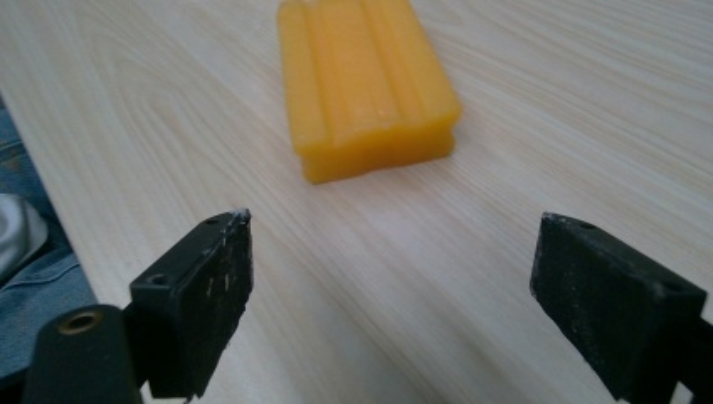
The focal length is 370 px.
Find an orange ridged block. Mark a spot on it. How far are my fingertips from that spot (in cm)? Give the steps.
Where the fingertips would meet: at (384, 223), depth ≈ 11.2 cm
Orange ridged block: at (375, 105), depth ≈ 15.4 cm
Ahead = object depth - fingertip depth = 15.4 - 11.2 = 4.2 cm
Right of the fingertips ≈ 0.0 cm
Down from the fingertips ≈ -4.7 cm
Distance = √(ahead² + right² + down²) = √(4.2² + 0.0² + (-4.7)²) = 6.3 cm
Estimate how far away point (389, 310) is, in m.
0.138
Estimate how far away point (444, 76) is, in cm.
16.0
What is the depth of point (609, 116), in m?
0.178
